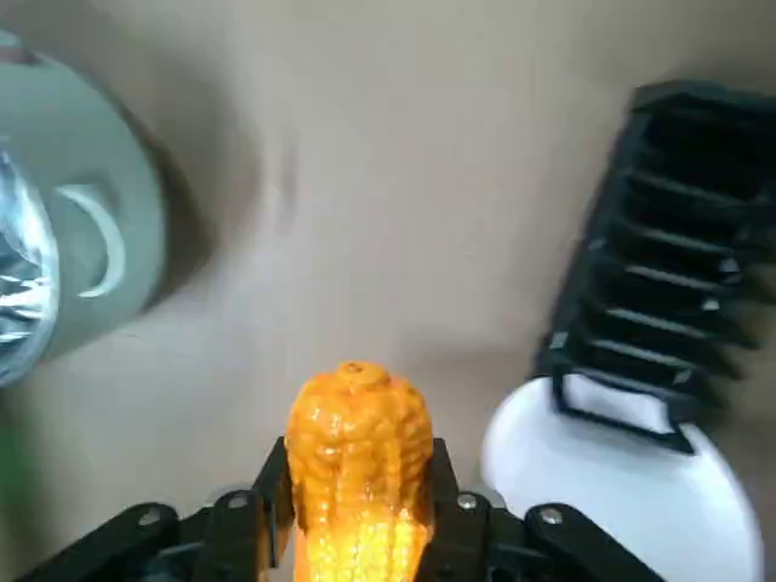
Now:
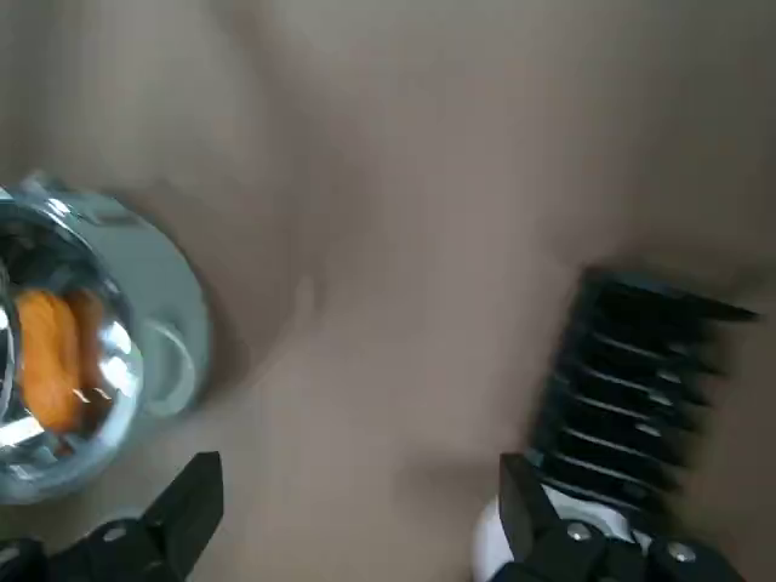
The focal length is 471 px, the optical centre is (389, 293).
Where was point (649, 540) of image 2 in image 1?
[699, 431]
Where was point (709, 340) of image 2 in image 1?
out of view
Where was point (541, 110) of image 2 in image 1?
out of view
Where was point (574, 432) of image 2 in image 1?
[610, 307]
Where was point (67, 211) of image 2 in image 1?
out of view
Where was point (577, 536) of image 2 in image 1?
on the gripper
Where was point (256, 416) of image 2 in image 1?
[231, 307]
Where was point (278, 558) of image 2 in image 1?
hidden
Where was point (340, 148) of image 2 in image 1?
out of view
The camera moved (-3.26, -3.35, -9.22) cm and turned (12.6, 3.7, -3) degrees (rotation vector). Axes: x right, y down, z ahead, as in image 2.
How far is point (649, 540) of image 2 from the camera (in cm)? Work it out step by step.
Same point in image 1: (699, 431)
Lens distortion: small
Without the rotation = (699, 431) rotated by (-12.6, -3.7, 3) degrees = (674, 562)
Disparity in x = 674 - 649 = 25 px
Pixels from centre = 674 - 389 = 285 px
Depth = (focal length * move right - pixels from centre * move ahead) / disparity = (471 * (-3.26) - 285 * (-9.22)) / 25 = (-1535.46 - (-2627.7)) / 25 = 1092.24 / 25 = 43.7 cm
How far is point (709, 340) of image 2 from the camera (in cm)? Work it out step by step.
Same point in image 1: out of view, so can't triangulate
Depth by eye ≈ 41.8 cm
